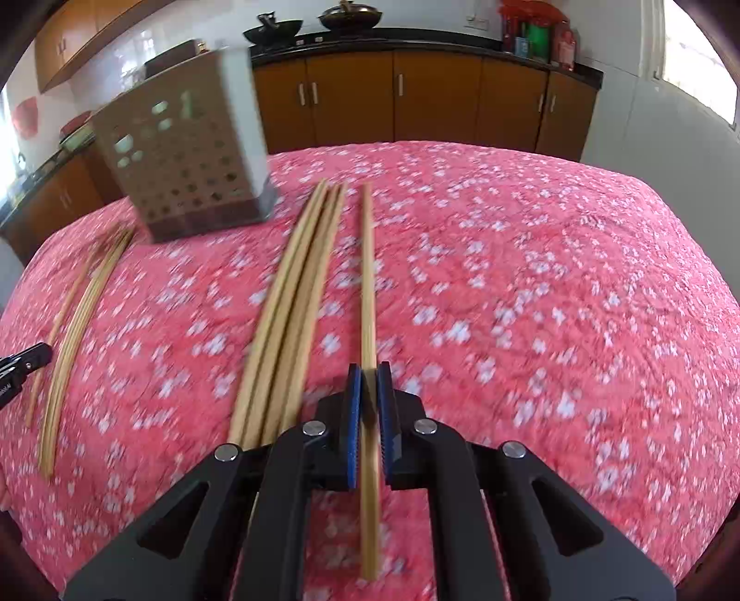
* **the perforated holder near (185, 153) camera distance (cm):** 15
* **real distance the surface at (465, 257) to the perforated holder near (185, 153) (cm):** 21
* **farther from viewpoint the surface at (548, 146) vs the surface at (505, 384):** surface at (548, 146)
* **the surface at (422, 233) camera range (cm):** 20
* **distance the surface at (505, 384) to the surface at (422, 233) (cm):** 12
